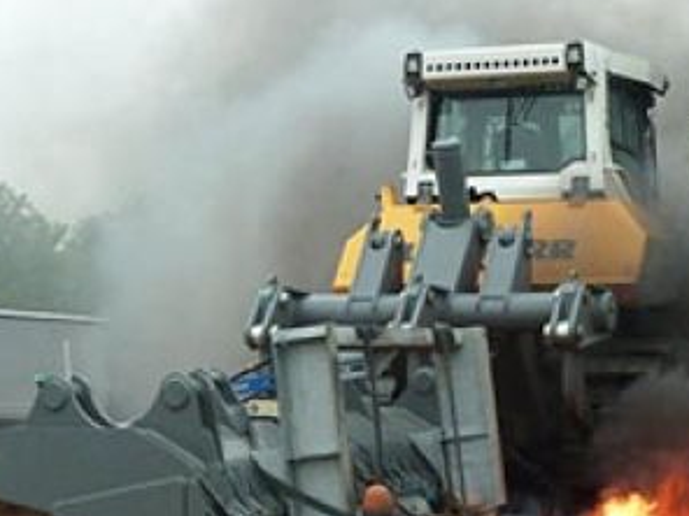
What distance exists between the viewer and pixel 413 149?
1170 centimetres

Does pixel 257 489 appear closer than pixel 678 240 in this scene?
Yes

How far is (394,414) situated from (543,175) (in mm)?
2752

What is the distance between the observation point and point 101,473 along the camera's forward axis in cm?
762

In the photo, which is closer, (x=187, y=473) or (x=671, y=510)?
(x=187, y=473)

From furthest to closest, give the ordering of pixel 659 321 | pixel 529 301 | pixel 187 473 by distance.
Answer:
pixel 659 321 → pixel 529 301 → pixel 187 473

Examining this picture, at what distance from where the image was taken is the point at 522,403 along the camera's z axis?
33.5ft

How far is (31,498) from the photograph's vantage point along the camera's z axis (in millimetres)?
7696

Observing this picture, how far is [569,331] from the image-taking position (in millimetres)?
9165

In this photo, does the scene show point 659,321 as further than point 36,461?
Yes

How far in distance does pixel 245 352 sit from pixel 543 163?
2594 mm

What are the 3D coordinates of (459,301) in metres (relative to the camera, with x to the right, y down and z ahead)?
(0.62, 0.23, 9.61)

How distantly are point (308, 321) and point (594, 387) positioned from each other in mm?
1915

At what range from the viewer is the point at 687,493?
10747mm

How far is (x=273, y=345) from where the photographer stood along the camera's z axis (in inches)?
315

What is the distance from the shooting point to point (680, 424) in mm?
10722

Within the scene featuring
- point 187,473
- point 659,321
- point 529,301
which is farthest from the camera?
point 659,321

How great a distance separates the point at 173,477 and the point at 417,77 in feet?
15.9

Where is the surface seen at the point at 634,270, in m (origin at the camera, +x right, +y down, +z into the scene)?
(1.76, 0.08, 10.76)

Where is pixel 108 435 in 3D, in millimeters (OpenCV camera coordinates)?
(-1003, 758, 7613)

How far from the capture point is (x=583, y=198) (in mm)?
10924

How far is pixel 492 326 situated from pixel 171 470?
258cm

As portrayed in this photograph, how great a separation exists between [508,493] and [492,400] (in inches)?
56.0
